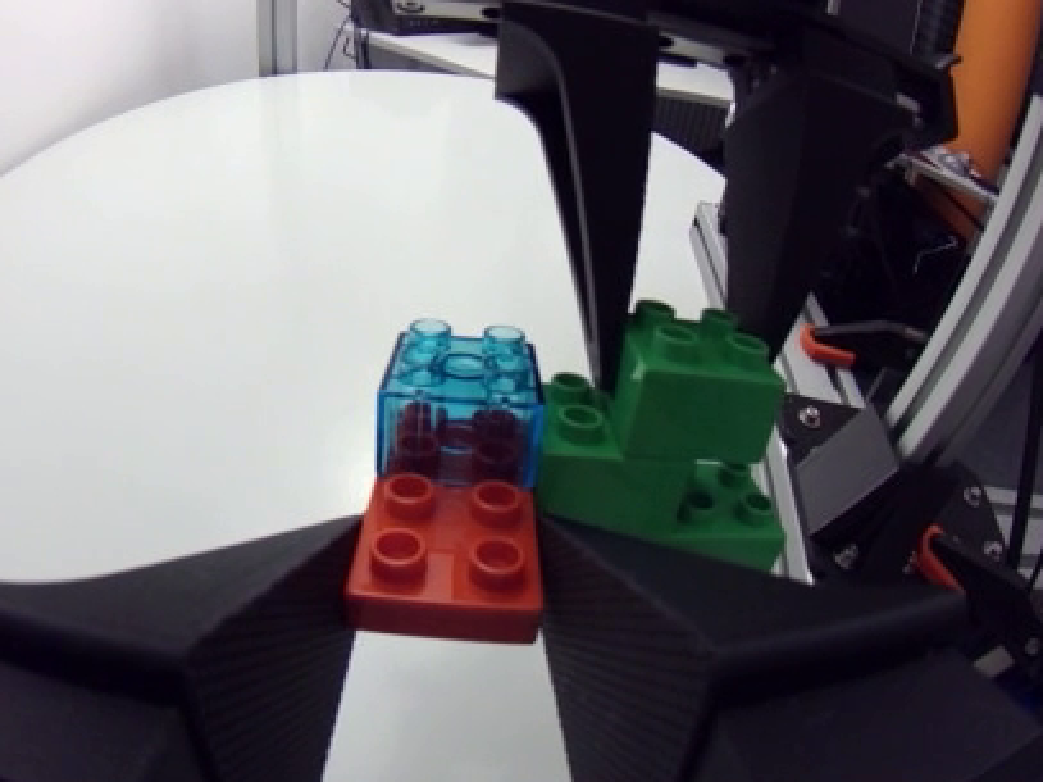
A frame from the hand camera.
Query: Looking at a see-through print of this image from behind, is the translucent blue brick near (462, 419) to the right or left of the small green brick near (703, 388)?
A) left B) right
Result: B
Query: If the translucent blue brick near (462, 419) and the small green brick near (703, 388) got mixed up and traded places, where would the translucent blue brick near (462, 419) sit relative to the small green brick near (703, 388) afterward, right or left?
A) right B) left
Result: A
